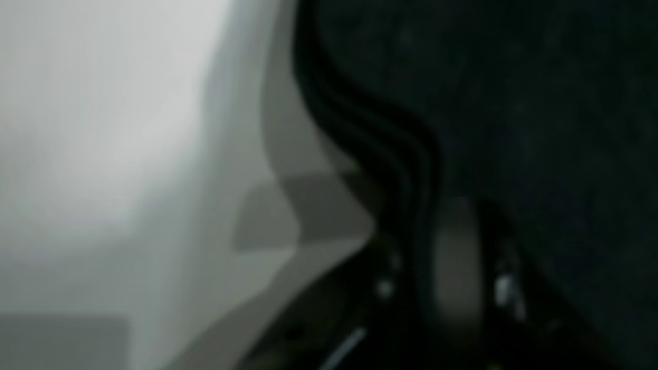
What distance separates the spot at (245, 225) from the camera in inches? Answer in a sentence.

The scene depth at the spot at (245, 225) is 4.7 inches.

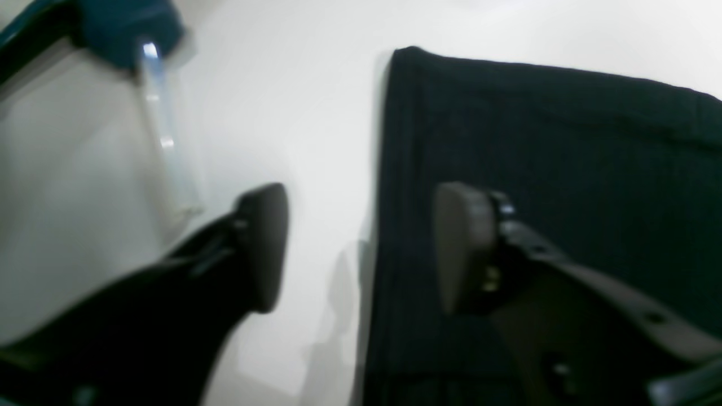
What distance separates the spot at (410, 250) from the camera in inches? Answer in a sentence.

The scene depth at the spot at (410, 250) is 7.3 inches.

